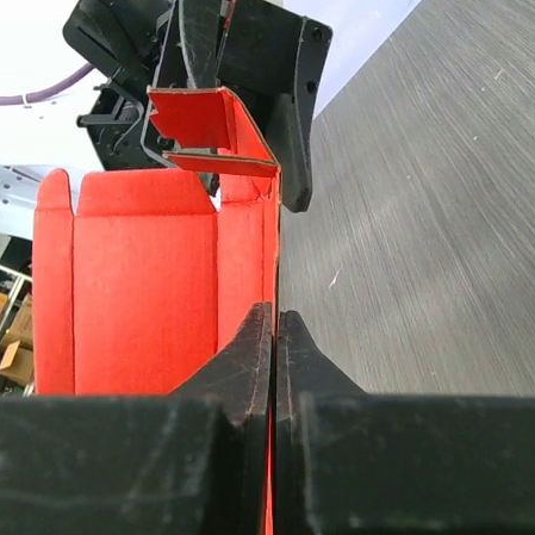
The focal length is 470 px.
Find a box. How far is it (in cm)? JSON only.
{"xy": [16, 366], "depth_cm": 364.4}
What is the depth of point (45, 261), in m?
0.228
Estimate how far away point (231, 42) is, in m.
0.261
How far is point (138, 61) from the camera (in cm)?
32.5
